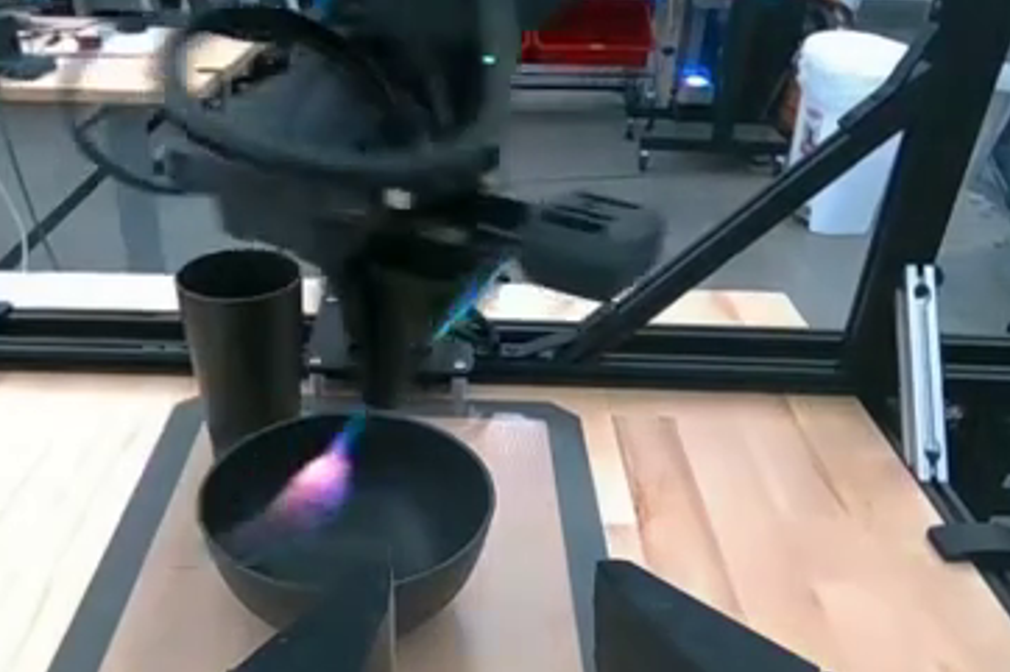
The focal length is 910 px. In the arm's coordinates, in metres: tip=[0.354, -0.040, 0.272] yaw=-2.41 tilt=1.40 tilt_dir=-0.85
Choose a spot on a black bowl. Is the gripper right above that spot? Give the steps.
Black bowl: pixel (414, 514)
Where the gripper would land: below the picture
Gap right in the picture ≈ -0.005 m
Gap up in the picture ≈ 0.342 m
Picture right, in the arm's axes = (cos(yaw), sin(yaw)) = (cos(-2.41), sin(-2.41)) = (-0.744, -0.668)
Picture up, in the arm's axes = (-sin(yaw), cos(yaw)) = (0.668, -0.744)
Move = gap right × picture right + gap up × picture up = -0.005 × (-0.744, -0.668) + 0.342 × (0.668, -0.744) = (0.232, -0.251) m
Goal = tip + move = (0.354, -0.040) + (0.232, -0.251) = (0.586, -0.291) m
Length of the move = √(0.232² + (-0.251)²) = 0.342 m
Lined up (within 0.02 m)? 0.342 ≥ 0.02, so no
